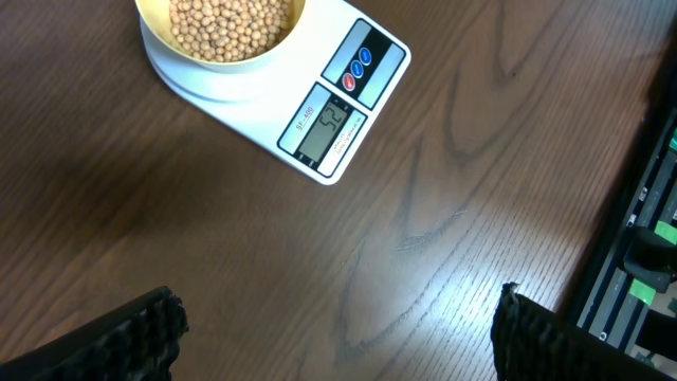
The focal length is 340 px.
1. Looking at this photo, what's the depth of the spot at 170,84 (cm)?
28.7
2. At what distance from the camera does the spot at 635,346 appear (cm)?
31.3
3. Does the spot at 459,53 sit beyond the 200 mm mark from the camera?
yes
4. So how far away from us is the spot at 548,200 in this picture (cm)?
33.8
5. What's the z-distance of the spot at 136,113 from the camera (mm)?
305
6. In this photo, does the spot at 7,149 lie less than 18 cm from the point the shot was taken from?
no
